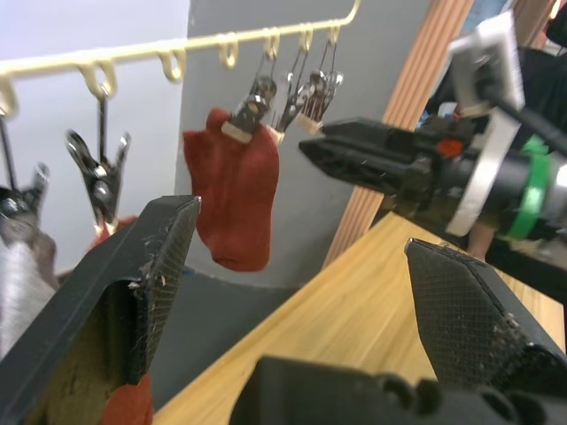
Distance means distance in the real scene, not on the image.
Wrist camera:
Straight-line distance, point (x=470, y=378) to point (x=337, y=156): 159 millimeters.
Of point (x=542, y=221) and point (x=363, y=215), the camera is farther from point (x=363, y=215).
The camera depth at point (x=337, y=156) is 213 millimeters.
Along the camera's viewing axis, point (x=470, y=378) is 69 millimeters out.
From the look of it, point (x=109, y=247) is 68 millimeters from the camera.
